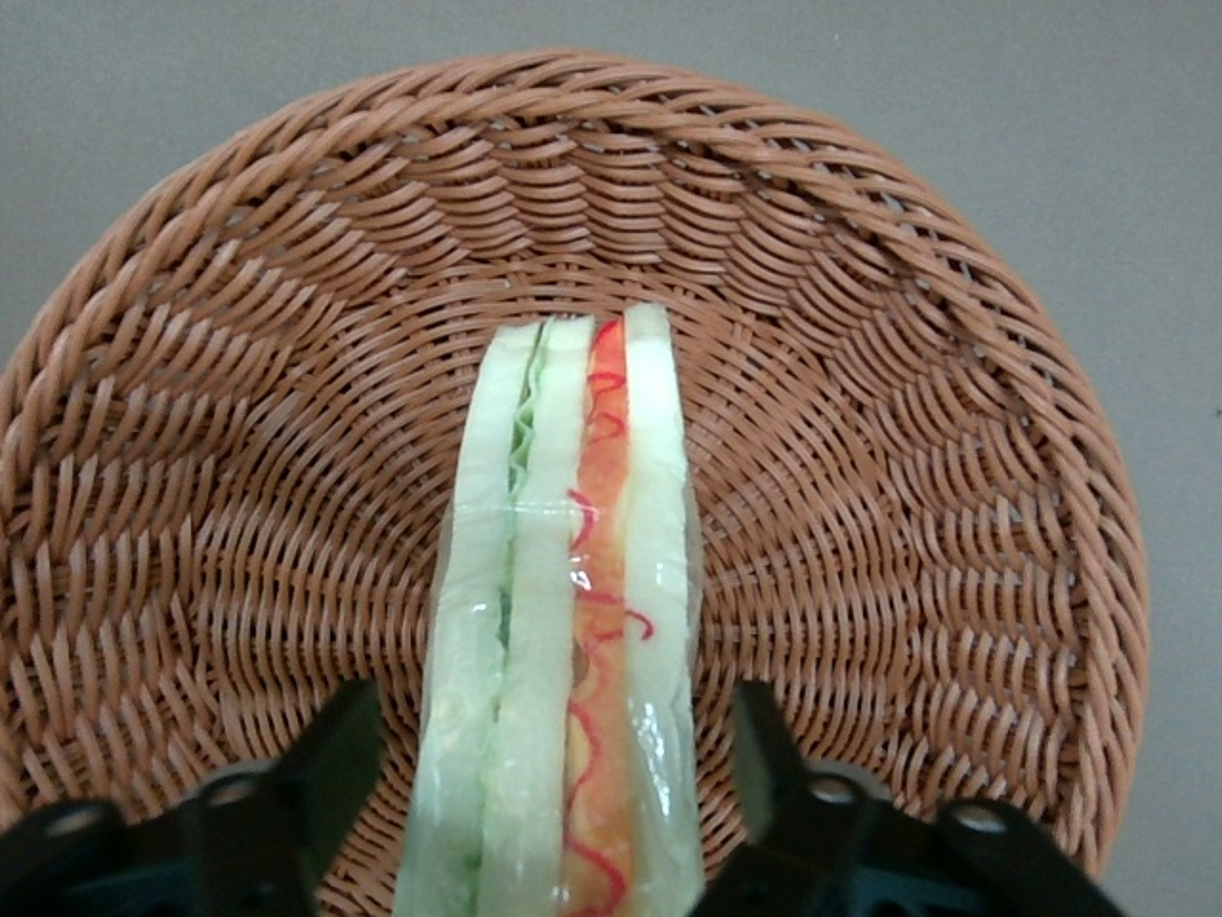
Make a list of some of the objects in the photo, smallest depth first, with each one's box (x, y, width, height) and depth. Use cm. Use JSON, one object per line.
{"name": "wrapped sandwich", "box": [395, 304, 308, 613], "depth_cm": 12.6}
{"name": "brown wicker basket", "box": [0, 52, 1148, 861], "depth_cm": 21.1}

